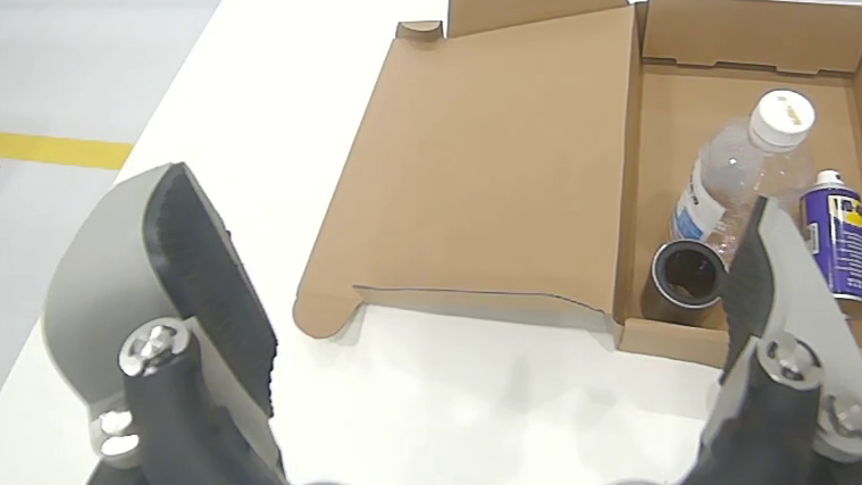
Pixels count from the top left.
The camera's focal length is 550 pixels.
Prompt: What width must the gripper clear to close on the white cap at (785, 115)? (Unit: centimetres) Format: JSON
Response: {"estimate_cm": 3.0}

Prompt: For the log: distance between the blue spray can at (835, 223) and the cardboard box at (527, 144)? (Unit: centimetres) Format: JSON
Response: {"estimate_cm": 24.3}

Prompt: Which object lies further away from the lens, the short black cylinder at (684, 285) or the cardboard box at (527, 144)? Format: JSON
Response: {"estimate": "cardboard box"}

